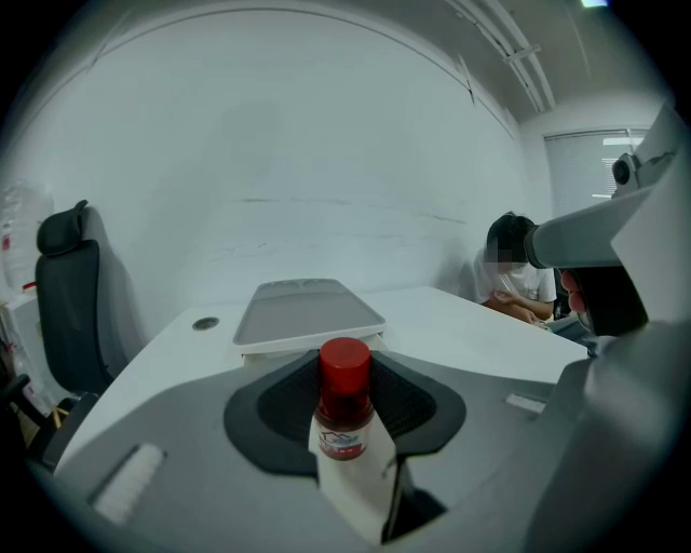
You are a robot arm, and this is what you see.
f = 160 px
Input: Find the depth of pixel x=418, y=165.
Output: 56.1 centimetres
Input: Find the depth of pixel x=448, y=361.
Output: 23.5 centimetres
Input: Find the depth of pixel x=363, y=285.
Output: 57.9 centimetres
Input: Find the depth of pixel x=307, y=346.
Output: 17.4 centimetres
